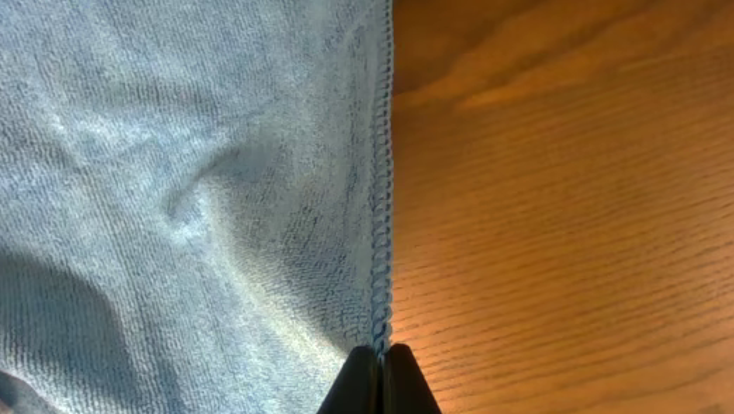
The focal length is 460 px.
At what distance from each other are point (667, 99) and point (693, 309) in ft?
0.352

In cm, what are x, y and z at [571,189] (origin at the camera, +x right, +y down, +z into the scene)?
(9.8, -0.8, 21.6)

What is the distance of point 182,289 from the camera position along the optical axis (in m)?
0.210

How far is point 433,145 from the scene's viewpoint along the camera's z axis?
21.2cm

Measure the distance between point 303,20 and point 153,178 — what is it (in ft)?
0.313

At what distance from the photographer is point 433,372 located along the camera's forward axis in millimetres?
229

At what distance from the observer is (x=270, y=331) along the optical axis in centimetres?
20.9

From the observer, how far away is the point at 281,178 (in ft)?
0.666

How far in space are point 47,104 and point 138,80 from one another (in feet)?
0.136

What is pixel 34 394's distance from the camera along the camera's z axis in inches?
8.53

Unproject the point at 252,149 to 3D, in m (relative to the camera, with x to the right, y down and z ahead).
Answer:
(-0.051, -0.025, 0.204)

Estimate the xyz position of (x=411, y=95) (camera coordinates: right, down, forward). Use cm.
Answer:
(2.0, -5.1, 20.8)

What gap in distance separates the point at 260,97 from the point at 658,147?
0.187 metres

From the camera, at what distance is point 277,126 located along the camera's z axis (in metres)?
0.203

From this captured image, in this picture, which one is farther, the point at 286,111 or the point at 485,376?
the point at 485,376

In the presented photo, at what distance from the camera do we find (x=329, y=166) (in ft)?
0.653

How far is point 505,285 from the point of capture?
223mm

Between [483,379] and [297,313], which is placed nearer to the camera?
[297,313]

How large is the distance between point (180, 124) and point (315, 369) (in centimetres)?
12.5

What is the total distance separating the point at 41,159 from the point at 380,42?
0.516ft

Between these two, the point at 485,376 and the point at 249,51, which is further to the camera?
the point at 485,376
